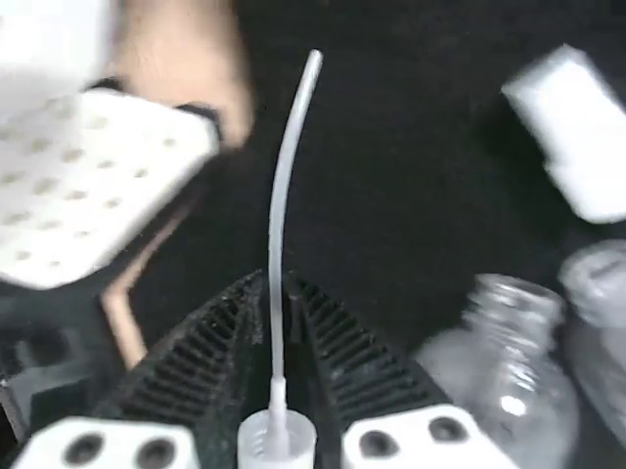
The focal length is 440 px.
How distant is the point at <509, 149> from the open-necked bottle @ <489, 342>?
54 mm
Distance from camera to the open-necked bottle @ <489, 342>: does it exceed 270 mm? True or false?
false
Please report the distance between the lens and the point at <27, 233>.
116 mm
Estimate the camera's range to the point at <507, 229>.
129 mm
How far into the scene is the point at <100, 271>, counting from the camera?
133 mm
What's the distance from my viewpoint to the point at <237, 210>?
131 mm
